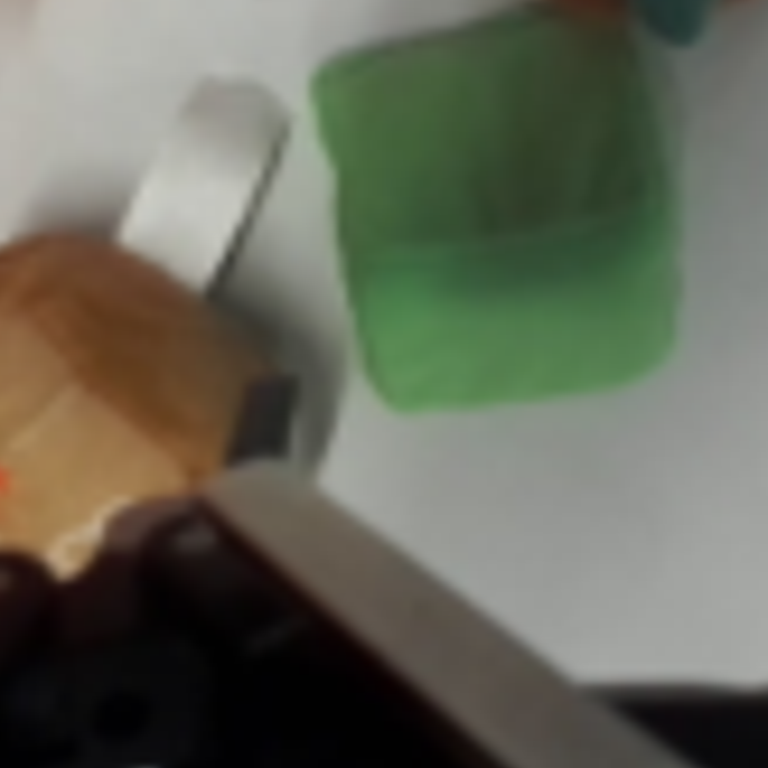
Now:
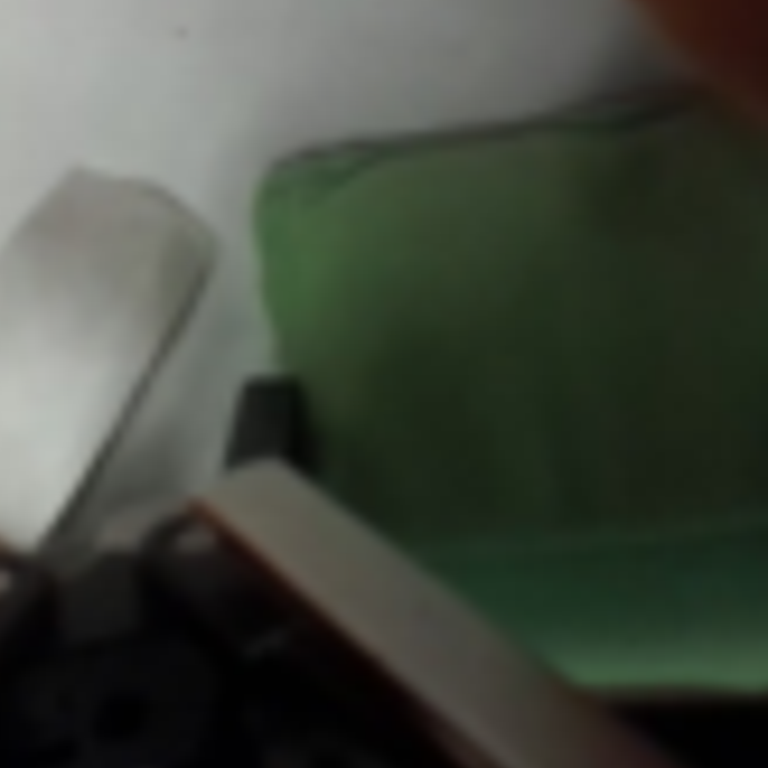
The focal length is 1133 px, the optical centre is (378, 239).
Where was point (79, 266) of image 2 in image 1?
[216, 127]
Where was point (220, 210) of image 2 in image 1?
[291, 92]
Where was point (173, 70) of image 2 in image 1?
[258, 12]
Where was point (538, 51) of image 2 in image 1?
out of view
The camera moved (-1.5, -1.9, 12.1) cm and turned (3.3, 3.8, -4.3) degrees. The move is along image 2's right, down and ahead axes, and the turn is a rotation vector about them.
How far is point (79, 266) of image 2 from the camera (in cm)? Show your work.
In image 1: (216, 127)
Lens distortion: small
Corrected for the turn = (216, 127) rotated by (-3.3, -3.8, 4.3) degrees = (146, 177)
Disparity in y = 177 - 266 = -89 px
Pixels from centre = 177 - 239 = -62 px
Depth = (focal length * move down - pixels from centre * move ahead) / disparity = (1133 * (-1.9) - (-62) * 12.1) / (-89) = (-2152.7 - (-750.2)) / (-89) = -1402.5 / (-89) = 15.8 cm
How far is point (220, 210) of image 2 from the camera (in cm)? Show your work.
In image 1: (291, 92)
Lens distortion: small
Corrected for the turn = (291, 92) rotated by (-3.3, -3.8, 4.3) degrees = (225, 148)
Disparity in y = 148 - 210 = -62 px
Pixels from centre = 148 - 239 = -91 px
Depth = (focal length * move down - pixels from centre * move ahead) / disparity = (1133 * (-1.9) - (-91) * 12.1) / (-62) = (-2152.7 - (-1101.1)) / (-62) = -1051.6 / (-62) = 17.0 cm
